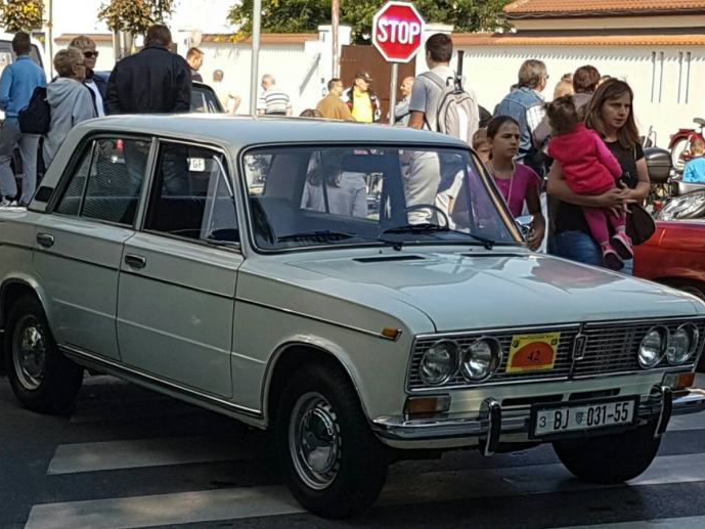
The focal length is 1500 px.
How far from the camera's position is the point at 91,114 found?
14004mm

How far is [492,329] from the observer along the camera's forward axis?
5.90 meters

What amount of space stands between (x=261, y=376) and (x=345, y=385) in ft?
1.80

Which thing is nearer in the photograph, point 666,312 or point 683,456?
point 666,312

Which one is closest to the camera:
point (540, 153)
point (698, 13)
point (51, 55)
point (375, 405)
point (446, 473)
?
point (375, 405)

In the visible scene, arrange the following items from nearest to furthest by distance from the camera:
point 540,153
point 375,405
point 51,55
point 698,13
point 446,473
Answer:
point 375,405, point 446,473, point 540,153, point 698,13, point 51,55

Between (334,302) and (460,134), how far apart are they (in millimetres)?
5768

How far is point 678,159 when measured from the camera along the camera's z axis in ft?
90.4

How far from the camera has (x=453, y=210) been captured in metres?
7.26

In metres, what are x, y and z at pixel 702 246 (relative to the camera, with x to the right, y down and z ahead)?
(2.35, -0.12, 10.04)

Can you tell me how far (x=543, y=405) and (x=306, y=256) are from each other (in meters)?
1.31

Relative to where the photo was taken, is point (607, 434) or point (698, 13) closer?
point (607, 434)

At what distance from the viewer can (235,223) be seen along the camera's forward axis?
6.86m

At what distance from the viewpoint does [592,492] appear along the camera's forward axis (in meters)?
6.98

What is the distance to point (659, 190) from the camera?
18825 mm

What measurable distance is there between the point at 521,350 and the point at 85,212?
9.53 ft

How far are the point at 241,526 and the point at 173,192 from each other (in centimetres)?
188

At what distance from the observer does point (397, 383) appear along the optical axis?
19.0ft

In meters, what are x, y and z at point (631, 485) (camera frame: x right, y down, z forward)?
(1.33, 1.05, 7.13)

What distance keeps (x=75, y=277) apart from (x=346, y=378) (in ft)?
7.19

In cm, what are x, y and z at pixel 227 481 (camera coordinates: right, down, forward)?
(-58, 101, 700)

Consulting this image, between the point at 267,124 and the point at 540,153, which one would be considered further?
the point at 540,153

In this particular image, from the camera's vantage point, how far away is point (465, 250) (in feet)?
23.2
